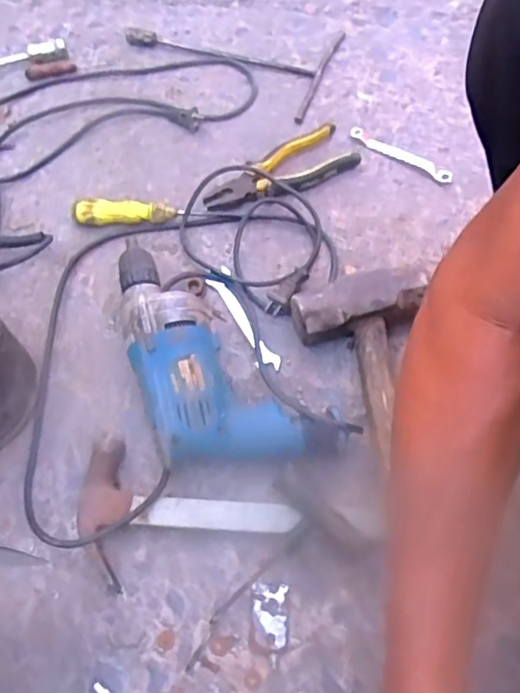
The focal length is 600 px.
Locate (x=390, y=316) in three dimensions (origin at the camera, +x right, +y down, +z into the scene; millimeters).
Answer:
(134, -31, 613)

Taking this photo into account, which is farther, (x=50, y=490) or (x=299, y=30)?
(x=299, y=30)

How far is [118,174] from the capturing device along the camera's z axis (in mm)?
776

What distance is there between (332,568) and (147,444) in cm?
21.2

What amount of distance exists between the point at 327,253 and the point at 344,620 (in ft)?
1.263

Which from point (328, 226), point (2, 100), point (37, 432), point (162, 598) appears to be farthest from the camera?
point (2, 100)

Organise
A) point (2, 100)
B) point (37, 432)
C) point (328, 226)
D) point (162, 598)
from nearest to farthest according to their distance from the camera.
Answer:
point (162, 598), point (37, 432), point (328, 226), point (2, 100)

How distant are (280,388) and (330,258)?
6.63 inches

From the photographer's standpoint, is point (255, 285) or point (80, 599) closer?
point (80, 599)

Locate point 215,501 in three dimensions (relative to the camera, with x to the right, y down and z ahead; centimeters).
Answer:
(-4.1, 14.3, 55.8)

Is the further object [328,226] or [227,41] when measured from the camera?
[227,41]

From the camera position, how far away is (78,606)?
1.779 ft

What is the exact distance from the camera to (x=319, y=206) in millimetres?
729

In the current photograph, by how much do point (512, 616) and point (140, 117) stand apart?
0.716m

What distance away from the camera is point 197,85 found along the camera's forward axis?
2.708 feet

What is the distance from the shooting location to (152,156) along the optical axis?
30.67 inches

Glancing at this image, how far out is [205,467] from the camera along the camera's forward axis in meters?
0.593

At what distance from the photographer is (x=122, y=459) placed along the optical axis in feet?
1.925

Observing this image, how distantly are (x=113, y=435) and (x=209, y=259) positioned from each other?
226 millimetres

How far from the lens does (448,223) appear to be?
70.6 cm

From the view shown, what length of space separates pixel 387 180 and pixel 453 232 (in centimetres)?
10.3

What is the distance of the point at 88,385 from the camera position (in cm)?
63.7

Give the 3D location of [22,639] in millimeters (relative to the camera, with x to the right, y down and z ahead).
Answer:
(-206, 254, 532)
